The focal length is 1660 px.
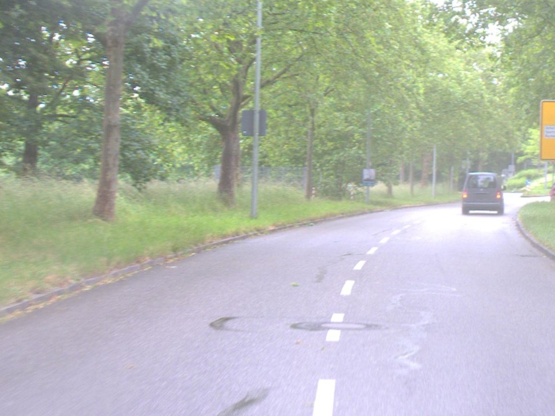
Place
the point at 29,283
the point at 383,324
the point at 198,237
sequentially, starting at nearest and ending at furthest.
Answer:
the point at 383,324 → the point at 29,283 → the point at 198,237

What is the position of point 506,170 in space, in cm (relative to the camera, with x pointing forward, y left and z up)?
(6930, -955, 156)

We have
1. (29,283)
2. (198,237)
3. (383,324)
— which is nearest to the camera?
(383,324)

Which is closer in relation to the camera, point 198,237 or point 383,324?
point 383,324

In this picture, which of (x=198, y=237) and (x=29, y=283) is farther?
(x=198, y=237)

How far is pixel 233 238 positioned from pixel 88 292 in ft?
54.7

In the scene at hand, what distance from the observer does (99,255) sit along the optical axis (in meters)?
23.2

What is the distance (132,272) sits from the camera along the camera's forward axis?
24.0 metres

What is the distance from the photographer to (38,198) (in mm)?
34084

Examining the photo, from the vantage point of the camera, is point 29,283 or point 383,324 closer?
point 383,324

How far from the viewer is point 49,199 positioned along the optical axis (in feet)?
113

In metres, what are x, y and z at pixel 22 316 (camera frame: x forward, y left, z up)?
(17.11, 2.62, -1.11)

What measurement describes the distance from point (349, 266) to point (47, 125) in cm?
2239

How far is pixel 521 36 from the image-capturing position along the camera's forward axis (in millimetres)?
58086

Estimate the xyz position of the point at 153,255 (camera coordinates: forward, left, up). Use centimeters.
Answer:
(2713, 202, -77)

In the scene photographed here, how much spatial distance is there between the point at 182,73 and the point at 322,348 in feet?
126

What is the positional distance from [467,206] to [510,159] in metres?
2.64

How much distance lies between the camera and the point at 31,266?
67.2 feet

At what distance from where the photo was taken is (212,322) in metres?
16.3

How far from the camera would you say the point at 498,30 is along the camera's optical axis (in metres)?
58.4

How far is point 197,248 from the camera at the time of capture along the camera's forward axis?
31.3 m

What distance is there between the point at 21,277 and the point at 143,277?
4.34 meters

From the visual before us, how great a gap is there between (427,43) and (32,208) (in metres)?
40.6
